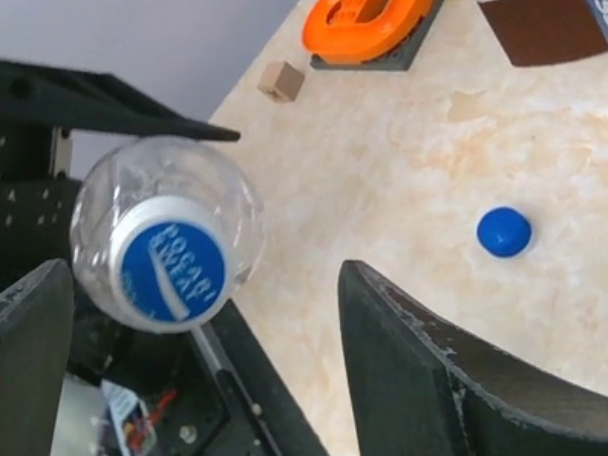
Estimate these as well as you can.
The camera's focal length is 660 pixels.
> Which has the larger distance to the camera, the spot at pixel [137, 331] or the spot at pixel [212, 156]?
spot at pixel [137, 331]
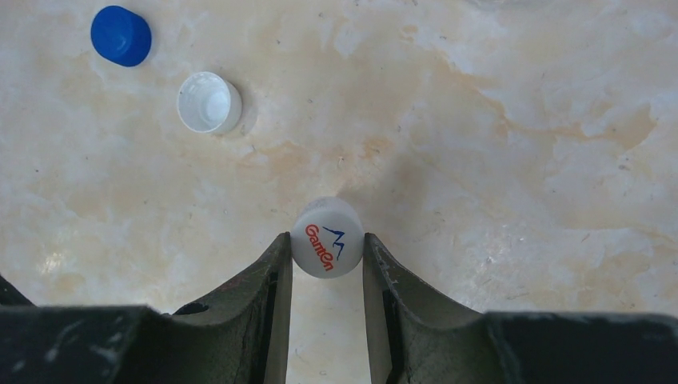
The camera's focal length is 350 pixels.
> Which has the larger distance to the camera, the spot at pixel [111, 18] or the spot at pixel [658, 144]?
spot at pixel [111, 18]
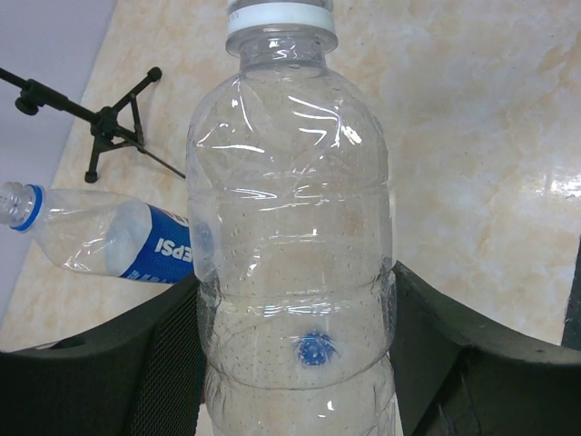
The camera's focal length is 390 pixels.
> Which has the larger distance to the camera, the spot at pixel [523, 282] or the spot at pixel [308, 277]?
spot at pixel [523, 282]
